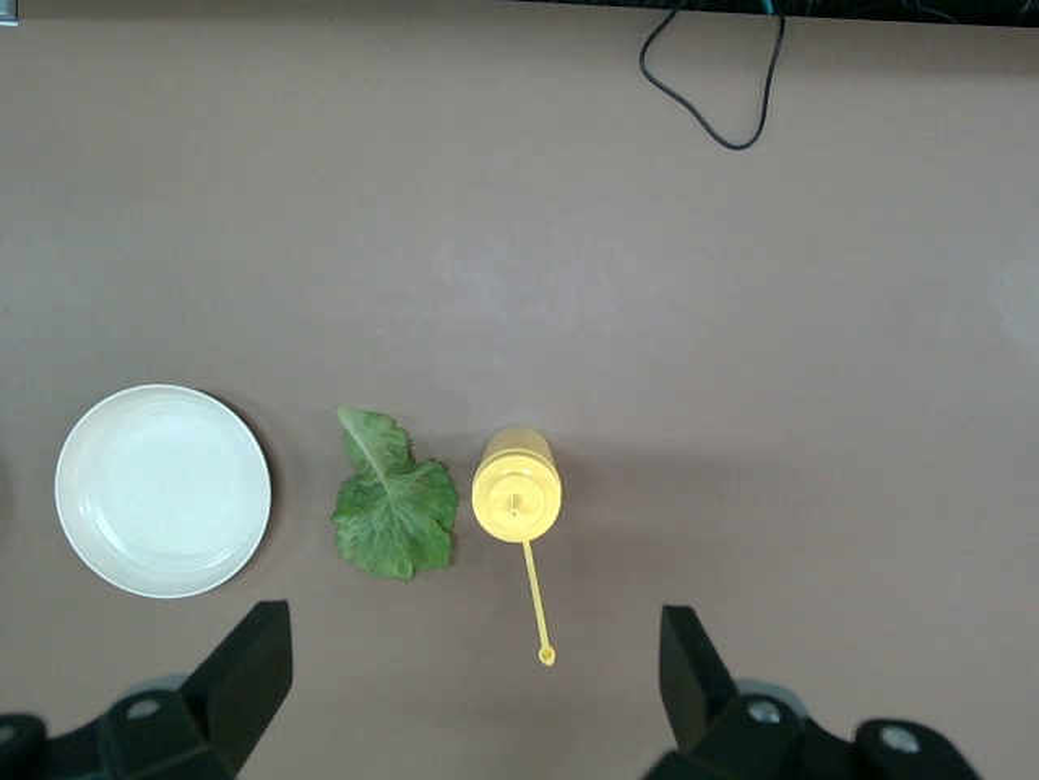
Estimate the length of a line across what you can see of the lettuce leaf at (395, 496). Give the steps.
Actual size: about 13.9 cm
Endpoints: (391, 576), (400, 427)
Size in pixels = sqrt((400 - 391)^2 + (576 - 427)^2) = 149 px
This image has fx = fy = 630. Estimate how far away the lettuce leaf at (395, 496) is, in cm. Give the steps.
Distance from the camera = focal length * actual size / size in pixels = 630 * 13.9 / 149 = 58.8 cm
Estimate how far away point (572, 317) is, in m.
0.585
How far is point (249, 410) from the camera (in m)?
0.591
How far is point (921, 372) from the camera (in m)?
0.587
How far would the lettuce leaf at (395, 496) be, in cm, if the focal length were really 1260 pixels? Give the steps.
Distance from the camera = focal length * actual size / size in pixels = 1260 * 13.9 / 149 = 117.5 cm
